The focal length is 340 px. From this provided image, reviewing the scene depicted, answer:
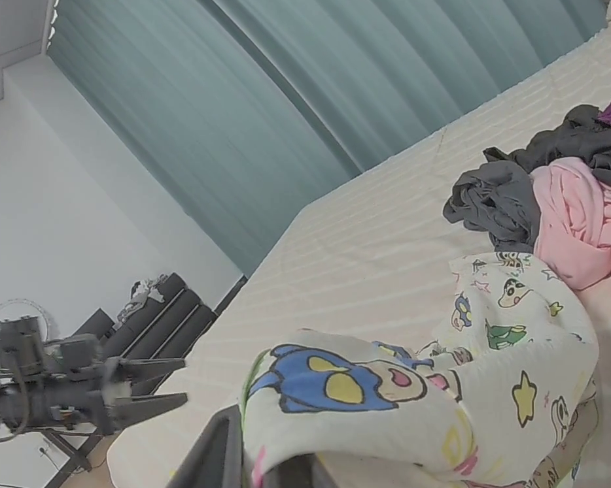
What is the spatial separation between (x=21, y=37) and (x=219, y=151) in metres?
2.059

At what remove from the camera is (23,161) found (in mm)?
2259

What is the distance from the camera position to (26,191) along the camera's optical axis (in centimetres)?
222.9

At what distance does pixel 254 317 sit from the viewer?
1039mm

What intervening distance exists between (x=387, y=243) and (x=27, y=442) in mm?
2817

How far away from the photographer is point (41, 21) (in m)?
1.941

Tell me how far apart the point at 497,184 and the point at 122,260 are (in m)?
2.848

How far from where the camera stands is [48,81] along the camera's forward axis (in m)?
2.252

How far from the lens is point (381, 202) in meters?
1.093

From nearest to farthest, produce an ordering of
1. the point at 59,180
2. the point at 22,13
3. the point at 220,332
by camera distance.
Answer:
the point at 220,332 < the point at 22,13 < the point at 59,180

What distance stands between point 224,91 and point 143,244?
4.675ft

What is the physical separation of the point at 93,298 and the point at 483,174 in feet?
9.238

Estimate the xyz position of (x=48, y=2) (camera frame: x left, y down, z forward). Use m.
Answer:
(1.989, -1.986, 1.842)

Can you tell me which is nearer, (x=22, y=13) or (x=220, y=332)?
(x=220, y=332)

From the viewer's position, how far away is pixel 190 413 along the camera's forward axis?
754 millimetres

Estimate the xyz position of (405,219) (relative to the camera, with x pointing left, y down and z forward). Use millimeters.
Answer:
(-259, -63, 877)

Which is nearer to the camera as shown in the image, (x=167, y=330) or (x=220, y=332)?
(x=220, y=332)

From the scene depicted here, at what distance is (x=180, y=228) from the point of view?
2.768m

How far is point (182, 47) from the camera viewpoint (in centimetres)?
180.1

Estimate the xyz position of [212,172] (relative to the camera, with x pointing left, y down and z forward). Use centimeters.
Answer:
(68.2, -53.0, 241.0)

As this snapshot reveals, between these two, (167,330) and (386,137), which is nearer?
(386,137)

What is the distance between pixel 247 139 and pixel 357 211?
118.7cm

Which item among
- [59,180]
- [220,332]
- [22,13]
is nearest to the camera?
[220,332]
